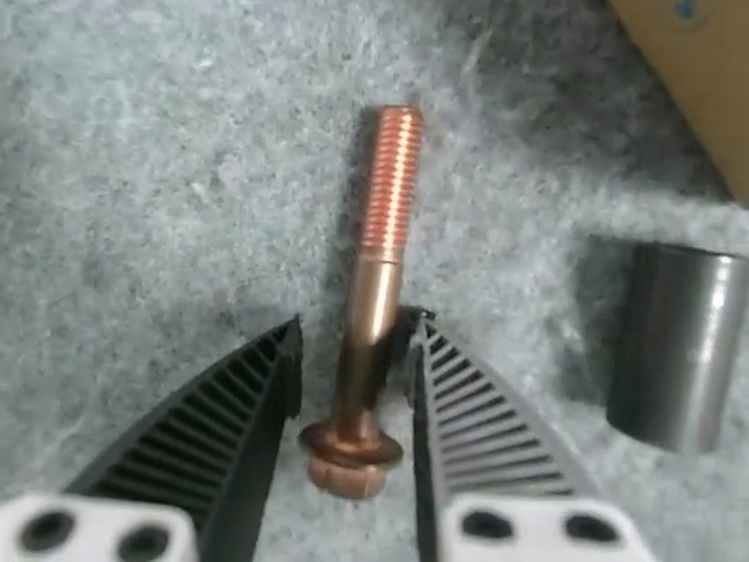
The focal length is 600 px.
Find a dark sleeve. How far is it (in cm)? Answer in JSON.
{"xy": [677, 350], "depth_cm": 9.8}
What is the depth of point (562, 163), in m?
0.111
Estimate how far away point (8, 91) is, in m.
0.128
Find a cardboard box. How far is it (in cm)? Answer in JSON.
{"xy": [682, 30], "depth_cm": 8.9}
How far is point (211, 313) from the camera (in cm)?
12.5
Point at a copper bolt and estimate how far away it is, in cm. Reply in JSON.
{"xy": [379, 228], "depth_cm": 11.0}
